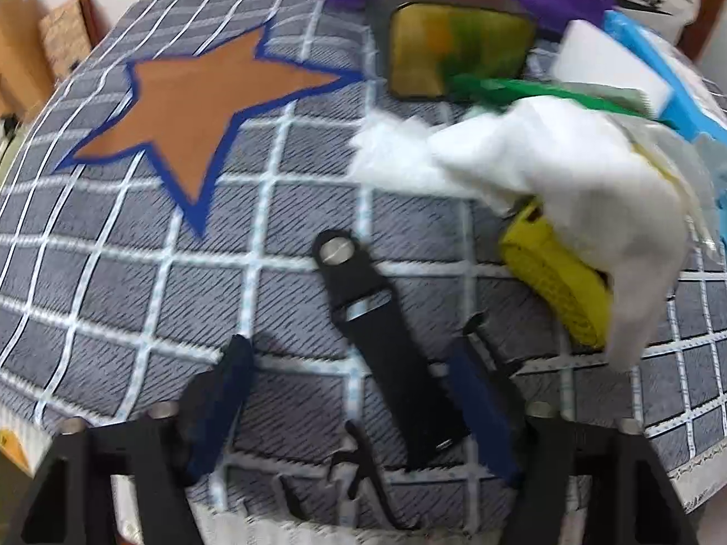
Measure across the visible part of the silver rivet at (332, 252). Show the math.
Actual span ~ 1.4 cm
Edge pixels: (320, 259), (352, 243)
Span in pixels = sqrt((352 - 320)**2 + (259 - 243)**2) = 36 px
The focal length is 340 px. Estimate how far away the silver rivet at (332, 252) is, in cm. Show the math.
Depth = focal length * actual span / span in pixels = 340 * 1.4 / 36 = 13.2 cm
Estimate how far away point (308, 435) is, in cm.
10.1
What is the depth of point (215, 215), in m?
0.14
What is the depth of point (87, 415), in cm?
9.8
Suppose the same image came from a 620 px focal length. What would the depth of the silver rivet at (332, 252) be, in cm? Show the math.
Depth = focal length * actual span / span in pixels = 620 * 1.4 / 36 = 24.1 cm
